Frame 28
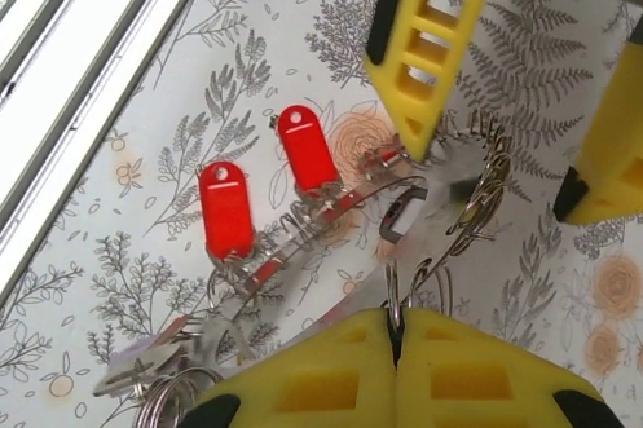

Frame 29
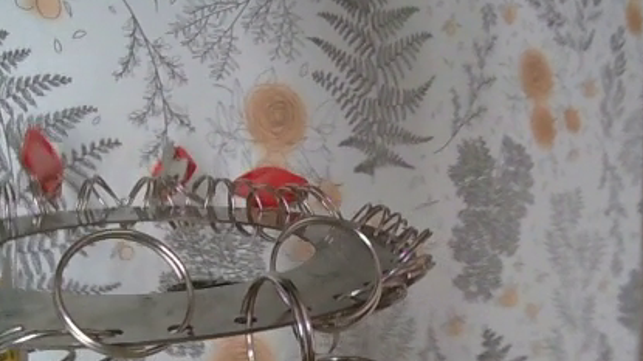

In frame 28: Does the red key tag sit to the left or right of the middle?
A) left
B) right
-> A)
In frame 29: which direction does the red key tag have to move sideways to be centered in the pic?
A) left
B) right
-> B)
